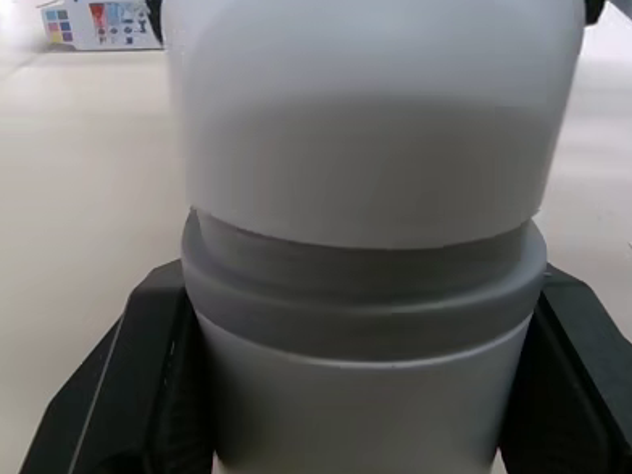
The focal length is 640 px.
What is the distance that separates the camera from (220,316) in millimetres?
67

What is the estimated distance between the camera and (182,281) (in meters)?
0.08

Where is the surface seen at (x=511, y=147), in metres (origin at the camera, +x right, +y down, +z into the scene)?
(0.018, -0.008, 0.058)

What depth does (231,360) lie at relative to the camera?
2.72 inches

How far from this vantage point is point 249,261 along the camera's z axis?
6.3cm

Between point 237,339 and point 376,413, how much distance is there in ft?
0.05

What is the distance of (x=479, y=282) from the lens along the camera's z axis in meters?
0.06

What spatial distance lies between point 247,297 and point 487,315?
0.078 feet

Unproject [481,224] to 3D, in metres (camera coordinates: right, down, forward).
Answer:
(0.015, -0.001, 0.059)

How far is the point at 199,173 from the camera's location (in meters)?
0.06

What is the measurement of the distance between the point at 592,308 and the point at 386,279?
1.12 inches

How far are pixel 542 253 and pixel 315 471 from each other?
0.04 metres

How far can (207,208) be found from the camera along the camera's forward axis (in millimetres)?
63

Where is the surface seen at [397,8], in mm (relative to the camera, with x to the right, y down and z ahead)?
(8, -21, 59)

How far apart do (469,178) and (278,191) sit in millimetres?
17

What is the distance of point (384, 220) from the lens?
57 mm

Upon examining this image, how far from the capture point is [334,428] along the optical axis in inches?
2.70
